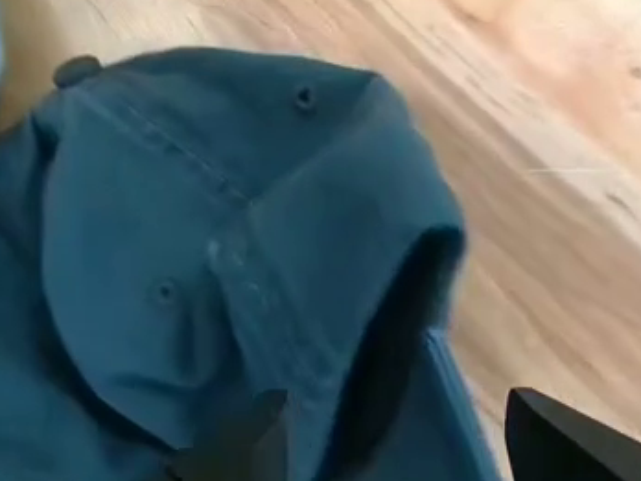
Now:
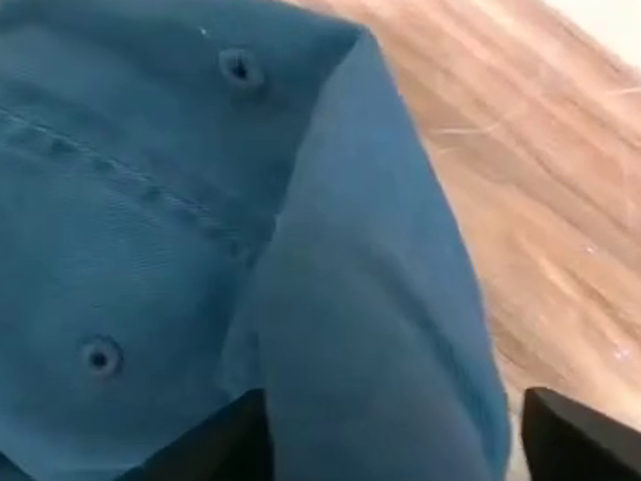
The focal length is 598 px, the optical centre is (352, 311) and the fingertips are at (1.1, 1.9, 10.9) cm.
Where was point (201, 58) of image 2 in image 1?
[282, 92]
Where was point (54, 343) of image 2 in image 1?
[137, 280]
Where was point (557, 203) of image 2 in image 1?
[495, 236]
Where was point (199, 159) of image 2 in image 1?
[259, 163]
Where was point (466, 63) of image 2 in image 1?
[443, 144]
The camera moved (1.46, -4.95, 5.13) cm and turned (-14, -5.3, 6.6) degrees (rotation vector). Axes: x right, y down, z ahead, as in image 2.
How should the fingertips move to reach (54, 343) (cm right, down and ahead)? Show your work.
Match in image 1: (137, 280)
Lens distortion: small
Corrected for the turn = (137, 280) rotated by (14, 5.3, -6.6) degrees = (180, 155)
Disparity in y = 155 - 343 = -188 px
Pixels from centre = 155 - 311 = -156 px
Depth = (focal length * move down - pixels from centre * move ahead) / disparity = (598 * (-4.95) - (-156) * 5.13) / (-188) = (-2960.1 - (-800.28)) / (-188) = -2159.82 / (-188) = 11.5 cm
Right of the camera = (x - centre x) * depth / focal length = (54 - 352) * 11.5 / 598 = -5.7 cm
Down from the camera = (y - centre y) * depth / focal length = (343 - 311) * 11.5 / 598 = 0.6 cm
From the fingertips = (right, down, depth) - fingertips = (-5.7, 0.6, 11.5) - (1.1, 1.9, 10.9) = (-6.8, -1.3, 0.6) cm
If I closed now, would that point be between the fingertips? no
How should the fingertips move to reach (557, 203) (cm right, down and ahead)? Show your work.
Match in image 1: (495, 236)
Lens distortion: small
Corrected for the turn = (495, 236) rotated by (14, 5.3, -6.6) degrees = (548, 54)
Disparity in y = 54 - 203 = -149 px
Pixels from centre = 54 - 311 = -257 px
Depth = (focal length * move down - pixels from centre * move ahead) / disparity = (598 * (-4.95) - (-257) * 5.13) / (-149) = (-2960.1 - (-1318.41)) / (-149) = -1641.69 / (-149) = 11.0 cm
Right of the camera = (x - centre x) * depth / focal length = (557 - 352) * 11.0 / 598 = 3.8 cm
Down from the camera = (y - centre y) * depth / focal length = (203 - 311) * 11.0 / 598 = -2.0 cm
From the fingertips = (right, down, depth) - fingertips = (3.8, -2.0, 11.0) - (1.1, 1.9, 10.9) = (2.7, -3.9, 0.1) cm
If I closed now, would that point be between the fingertips? no
